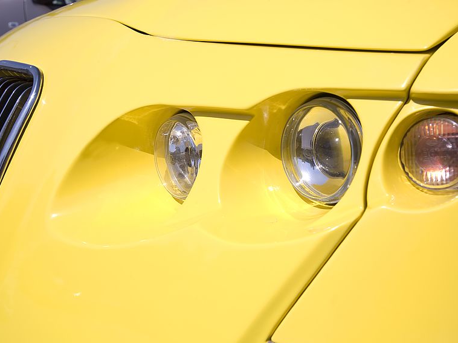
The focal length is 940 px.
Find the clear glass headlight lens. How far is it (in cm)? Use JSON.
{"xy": [321, 148], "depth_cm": 113.9}
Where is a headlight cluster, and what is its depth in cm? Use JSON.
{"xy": [331, 153], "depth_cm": 112.7}
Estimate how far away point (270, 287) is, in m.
1.063
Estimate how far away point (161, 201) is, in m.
1.288
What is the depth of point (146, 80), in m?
1.266
